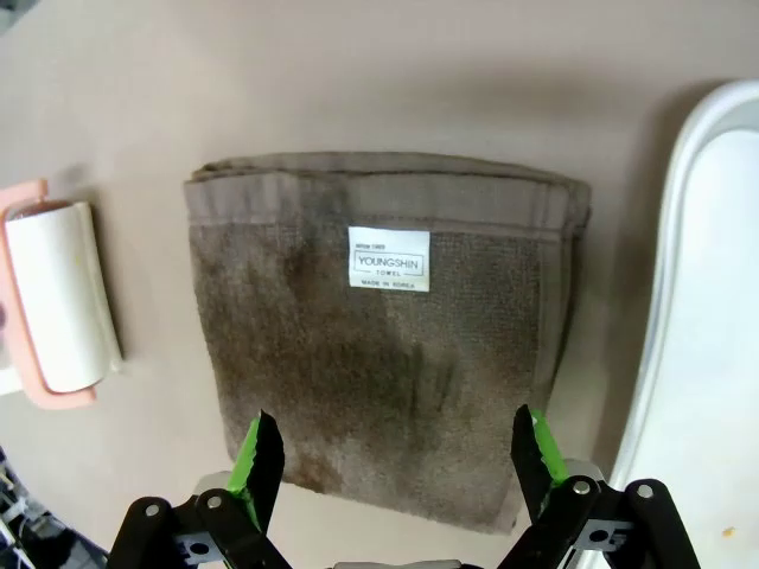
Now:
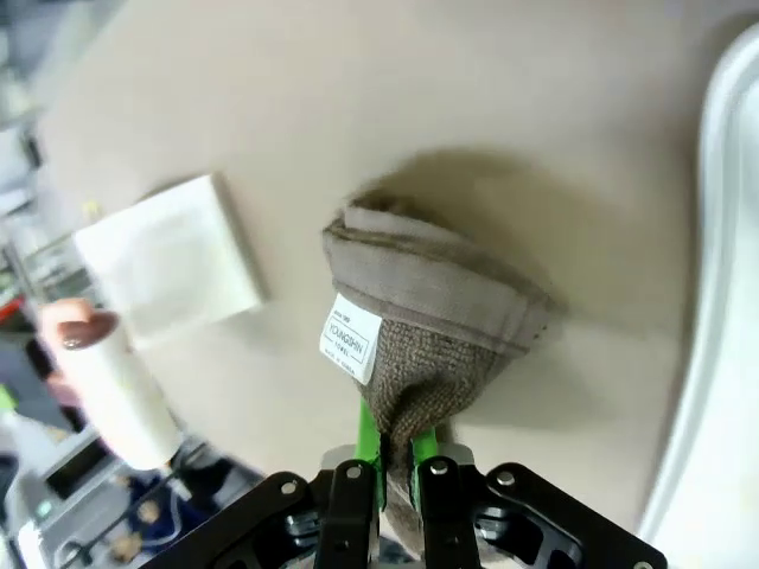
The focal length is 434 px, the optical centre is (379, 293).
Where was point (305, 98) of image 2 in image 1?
[202, 120]
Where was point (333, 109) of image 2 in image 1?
[232, 135]
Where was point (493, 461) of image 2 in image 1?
[380, 548]
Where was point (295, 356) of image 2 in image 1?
[151, 424]
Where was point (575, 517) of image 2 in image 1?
on the gripper
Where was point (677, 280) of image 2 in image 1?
[604, 343]
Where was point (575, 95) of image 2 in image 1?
[513, 141]
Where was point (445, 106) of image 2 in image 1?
[363, 141]
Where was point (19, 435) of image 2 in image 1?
out of view
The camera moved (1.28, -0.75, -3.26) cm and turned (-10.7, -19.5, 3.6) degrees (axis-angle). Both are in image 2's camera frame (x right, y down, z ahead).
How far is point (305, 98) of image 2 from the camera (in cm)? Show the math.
In image 1: (202, 120)
Lens distortion: too large to triangulate
Depth ≈ 21.0 cm
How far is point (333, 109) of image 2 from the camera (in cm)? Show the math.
In image 1: (232, 135)
Lens distortion: too large to triangulate
Depth ≈ 20.4 cm
